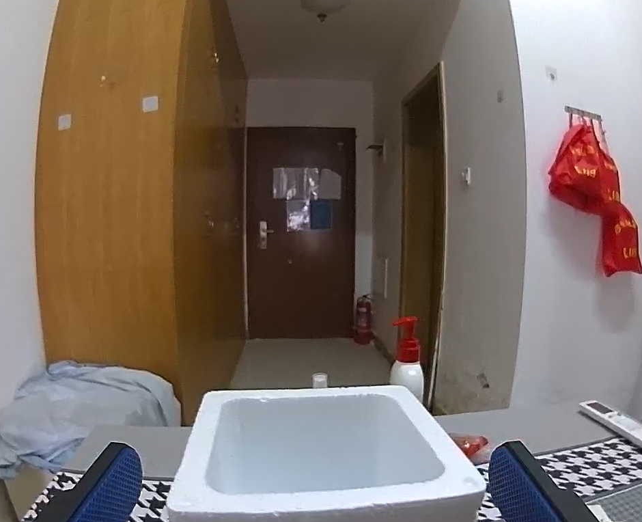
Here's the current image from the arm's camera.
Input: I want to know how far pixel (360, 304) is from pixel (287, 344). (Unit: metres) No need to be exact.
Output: 0.8
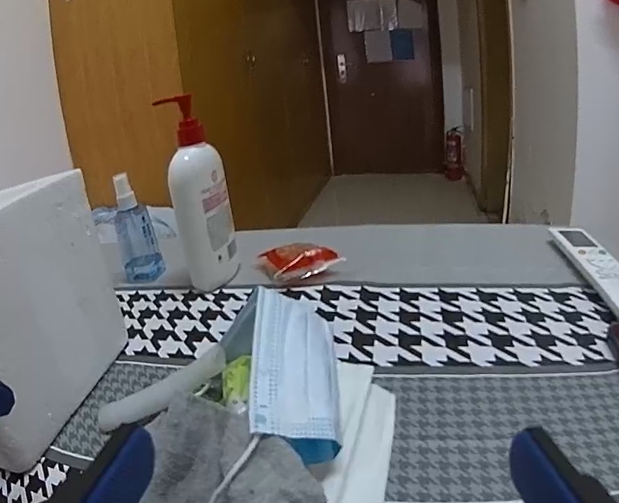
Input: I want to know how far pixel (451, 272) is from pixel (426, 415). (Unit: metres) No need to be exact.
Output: 0.2
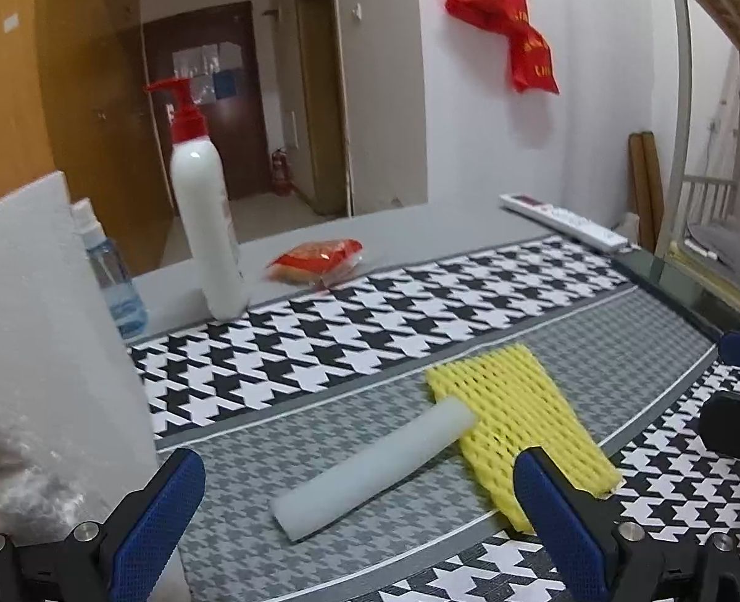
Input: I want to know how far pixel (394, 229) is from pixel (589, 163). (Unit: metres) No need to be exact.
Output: 1.7
